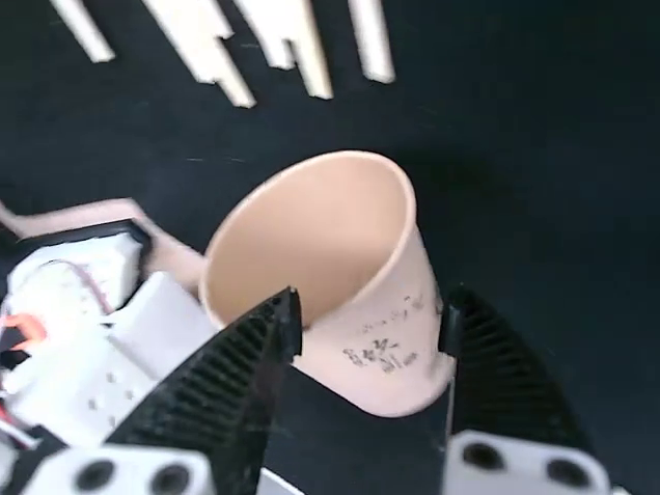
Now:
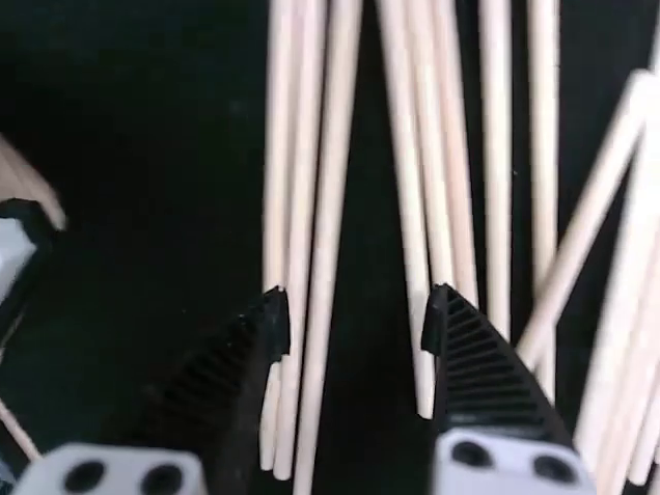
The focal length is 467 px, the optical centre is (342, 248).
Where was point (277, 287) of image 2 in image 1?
moved
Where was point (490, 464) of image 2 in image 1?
on the gripper
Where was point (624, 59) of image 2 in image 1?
out of view
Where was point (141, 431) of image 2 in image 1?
on the gripper
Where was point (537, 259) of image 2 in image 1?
out of view
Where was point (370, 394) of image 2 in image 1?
out of view
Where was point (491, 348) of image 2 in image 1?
on the gripper
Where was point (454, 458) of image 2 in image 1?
on the gripper
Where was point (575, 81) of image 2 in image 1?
out of view
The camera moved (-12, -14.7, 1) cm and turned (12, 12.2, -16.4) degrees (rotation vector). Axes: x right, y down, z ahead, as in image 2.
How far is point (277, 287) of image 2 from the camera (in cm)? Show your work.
Same point in image 1: it moved, so can't triangulate
Estimated depth ≈ 13.5 cm
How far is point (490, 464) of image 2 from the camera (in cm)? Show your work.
Same point in image 1: it moves with the camera, so can't triangulate
Estimated depth ≈ 7.6 cm
